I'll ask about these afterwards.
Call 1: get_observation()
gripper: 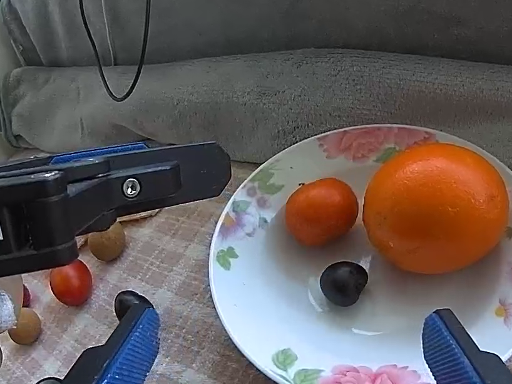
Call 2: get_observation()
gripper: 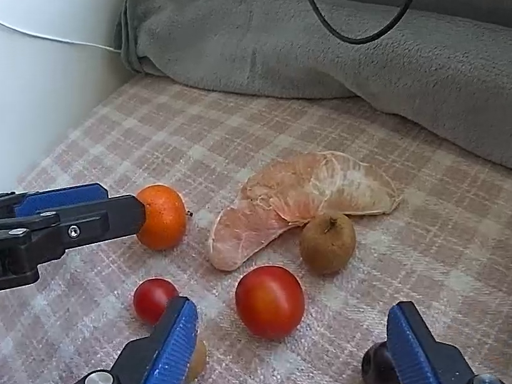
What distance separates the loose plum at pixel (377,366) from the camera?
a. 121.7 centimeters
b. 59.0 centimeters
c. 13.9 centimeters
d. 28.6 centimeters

c

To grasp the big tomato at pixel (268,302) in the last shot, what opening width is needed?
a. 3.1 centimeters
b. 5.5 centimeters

a

